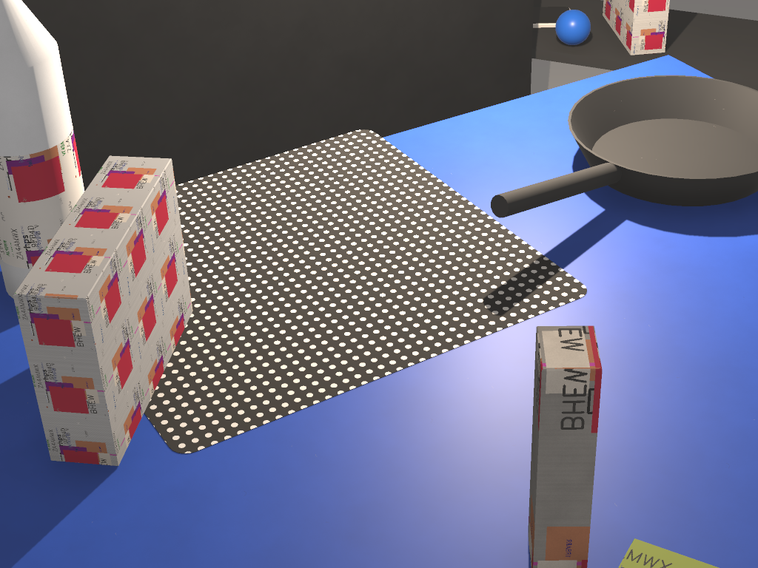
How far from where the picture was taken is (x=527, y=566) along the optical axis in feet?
2.983

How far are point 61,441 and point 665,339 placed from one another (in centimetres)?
51.3

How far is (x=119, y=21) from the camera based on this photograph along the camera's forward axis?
1.568 metres

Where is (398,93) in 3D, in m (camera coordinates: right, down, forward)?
(0.028, -0.268, 1.825)

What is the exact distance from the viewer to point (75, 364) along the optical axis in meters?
0.958

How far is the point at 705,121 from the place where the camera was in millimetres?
1453

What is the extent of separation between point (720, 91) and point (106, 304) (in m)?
0.789

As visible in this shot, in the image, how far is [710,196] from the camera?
129.4cm

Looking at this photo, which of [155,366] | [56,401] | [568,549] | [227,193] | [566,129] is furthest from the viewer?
[566,129]

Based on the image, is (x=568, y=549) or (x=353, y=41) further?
(x=353, y=41)

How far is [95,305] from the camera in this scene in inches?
37.07

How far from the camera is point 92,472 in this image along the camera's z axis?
1006 mm

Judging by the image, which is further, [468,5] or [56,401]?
[468,5]

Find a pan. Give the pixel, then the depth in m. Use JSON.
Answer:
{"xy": [657, 143], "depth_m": 1.416}

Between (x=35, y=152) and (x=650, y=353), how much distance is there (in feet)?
1.819

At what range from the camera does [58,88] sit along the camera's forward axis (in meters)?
1.116

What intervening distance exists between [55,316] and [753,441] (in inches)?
21.20

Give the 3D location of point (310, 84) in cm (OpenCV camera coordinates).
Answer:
(-9.2, -26.8, 174.6)
